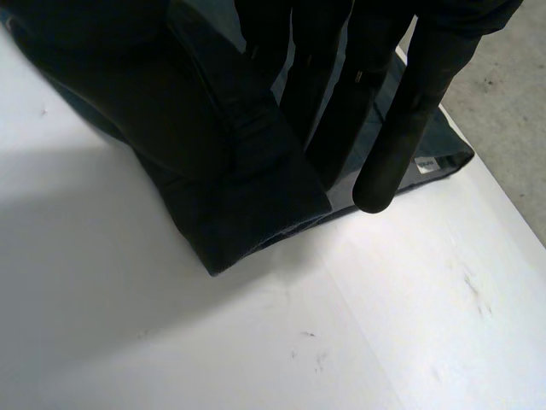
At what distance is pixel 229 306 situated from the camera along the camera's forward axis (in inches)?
5.10

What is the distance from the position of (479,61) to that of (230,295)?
24.90 inches

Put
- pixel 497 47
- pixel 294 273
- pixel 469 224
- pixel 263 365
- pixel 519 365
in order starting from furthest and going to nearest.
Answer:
pixel 497 47 → pixel 469 224 → pixel 519 365 → pixel 294 273 → pixel 263 365

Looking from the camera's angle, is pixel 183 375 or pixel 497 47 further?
pixel 497 47

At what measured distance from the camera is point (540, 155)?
1.750ft

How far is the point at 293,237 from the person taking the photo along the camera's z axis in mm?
171

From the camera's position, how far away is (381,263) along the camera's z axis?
210 millimetres

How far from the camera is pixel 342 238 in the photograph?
0.646 feet

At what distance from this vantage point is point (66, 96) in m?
0.129

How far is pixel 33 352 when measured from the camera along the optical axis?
0.287 ft

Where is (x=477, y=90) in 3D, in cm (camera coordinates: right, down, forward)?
(35.7, -19.2, 57.4)

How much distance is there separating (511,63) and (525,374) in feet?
1.619

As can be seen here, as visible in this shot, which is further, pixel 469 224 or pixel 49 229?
pixel 469 224

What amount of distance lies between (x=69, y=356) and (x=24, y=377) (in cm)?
1.0

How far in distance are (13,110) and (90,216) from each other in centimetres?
4.7

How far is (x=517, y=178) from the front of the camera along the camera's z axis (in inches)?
21.98

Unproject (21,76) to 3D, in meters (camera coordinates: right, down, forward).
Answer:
(-0.092, -0.047, 0.124)

